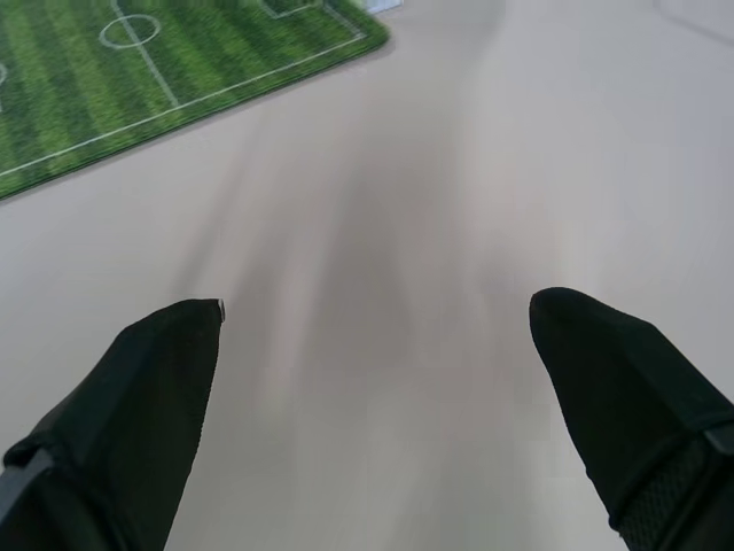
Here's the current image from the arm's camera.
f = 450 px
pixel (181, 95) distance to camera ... 8.8 inches.
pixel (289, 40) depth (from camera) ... 9.9 inches.
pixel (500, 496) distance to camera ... 4.4 inches.
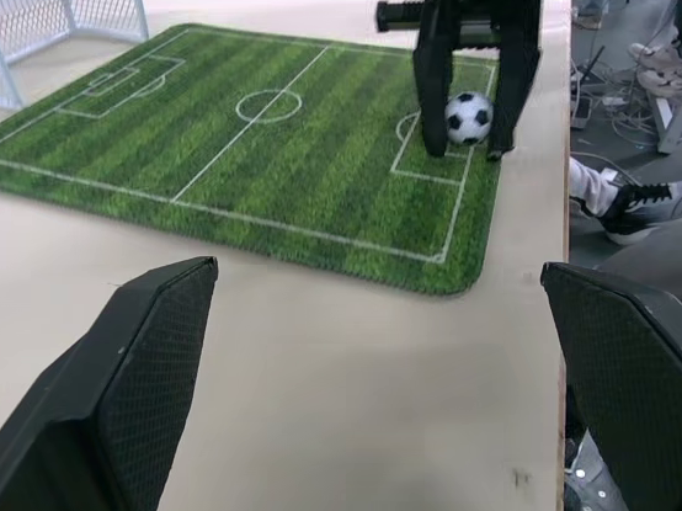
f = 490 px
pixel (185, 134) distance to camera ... 8.8 inches.
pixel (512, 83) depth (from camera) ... 7.5 inches.
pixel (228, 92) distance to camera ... 10.1 inches.
